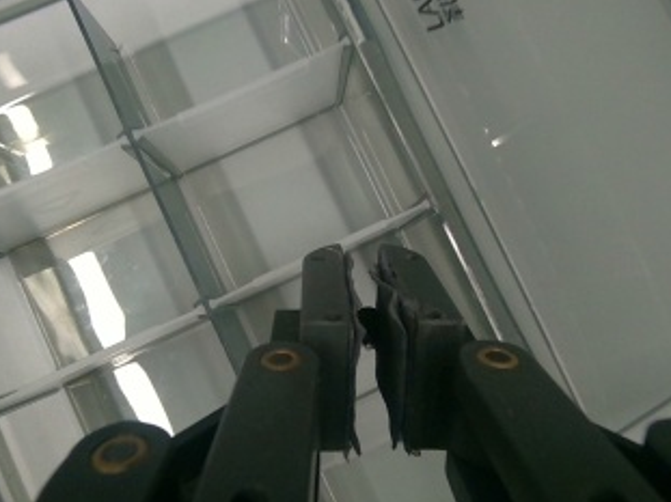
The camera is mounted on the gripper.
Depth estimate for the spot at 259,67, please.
Roughly 16.4 cm
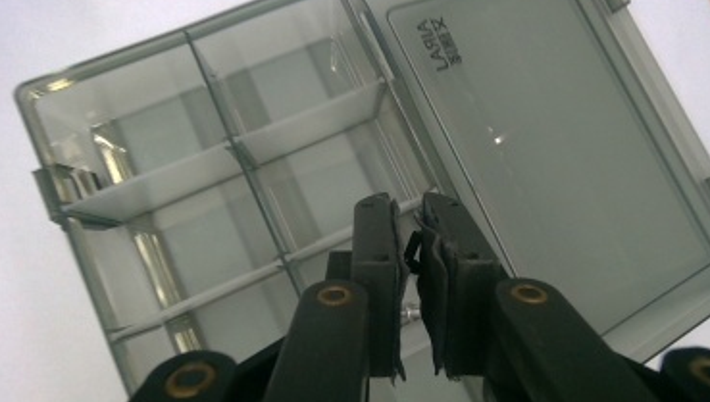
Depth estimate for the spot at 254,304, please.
Roughly 18.8 cm
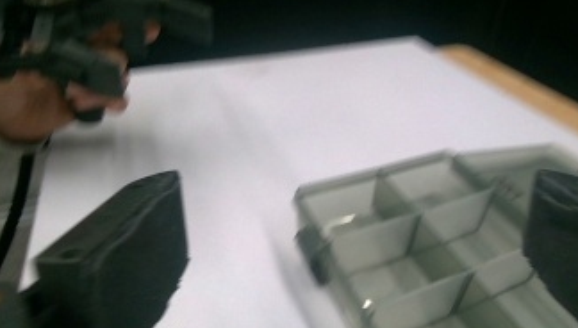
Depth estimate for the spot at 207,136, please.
Roughly 37.9 cm
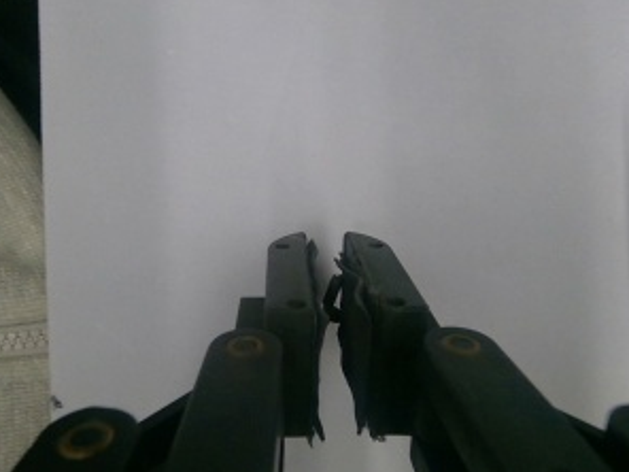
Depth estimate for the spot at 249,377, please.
Roughly 6.2 cm
